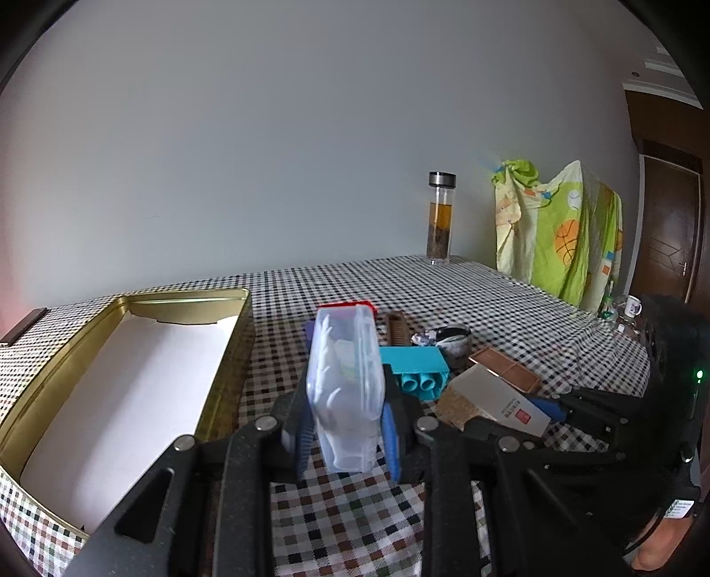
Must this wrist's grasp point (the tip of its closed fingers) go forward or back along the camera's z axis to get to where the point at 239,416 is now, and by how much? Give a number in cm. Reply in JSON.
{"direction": "forward", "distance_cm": 5.2}

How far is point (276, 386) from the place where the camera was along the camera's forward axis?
22.0 cm

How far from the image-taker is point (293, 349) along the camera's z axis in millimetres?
274

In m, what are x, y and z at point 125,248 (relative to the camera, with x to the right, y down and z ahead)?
(-0.457, -0.113, 0.411)

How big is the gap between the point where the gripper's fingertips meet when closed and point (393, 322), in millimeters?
184

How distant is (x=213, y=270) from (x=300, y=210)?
21.7 cm

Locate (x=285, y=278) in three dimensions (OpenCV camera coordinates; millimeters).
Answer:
(-113, -44, 482)

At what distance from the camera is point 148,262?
0.44m

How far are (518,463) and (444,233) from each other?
595mm

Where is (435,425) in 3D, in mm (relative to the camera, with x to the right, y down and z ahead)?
(28, 39, 76)

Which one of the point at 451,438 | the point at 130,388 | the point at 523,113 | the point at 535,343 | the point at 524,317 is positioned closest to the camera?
the point at 451,438

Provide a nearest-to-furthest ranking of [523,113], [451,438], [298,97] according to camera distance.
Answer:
[451,438], [298,97], [523,113]

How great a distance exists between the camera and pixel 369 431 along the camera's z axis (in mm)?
97

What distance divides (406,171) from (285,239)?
12.59 inches

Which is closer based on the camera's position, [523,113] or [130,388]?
[130,388]

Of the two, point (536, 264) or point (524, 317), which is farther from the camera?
point (536, 264)

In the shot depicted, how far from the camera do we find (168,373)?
0.21m

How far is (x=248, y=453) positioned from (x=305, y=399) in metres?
0.03

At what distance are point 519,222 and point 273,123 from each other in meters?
0.70

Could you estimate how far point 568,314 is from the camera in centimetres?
36.0

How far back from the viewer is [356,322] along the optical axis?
0.365 ft

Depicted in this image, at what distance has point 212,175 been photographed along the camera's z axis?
0.43 meters

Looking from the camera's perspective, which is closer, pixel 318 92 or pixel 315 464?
pixel 315 464

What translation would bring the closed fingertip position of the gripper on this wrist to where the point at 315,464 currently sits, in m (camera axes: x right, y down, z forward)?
(-0.020, 0.067, 0.019)

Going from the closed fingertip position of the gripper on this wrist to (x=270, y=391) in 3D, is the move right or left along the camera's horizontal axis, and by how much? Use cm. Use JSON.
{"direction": "left", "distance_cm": 6.4}

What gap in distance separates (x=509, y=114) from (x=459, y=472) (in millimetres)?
984

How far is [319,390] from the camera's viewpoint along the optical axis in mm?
89
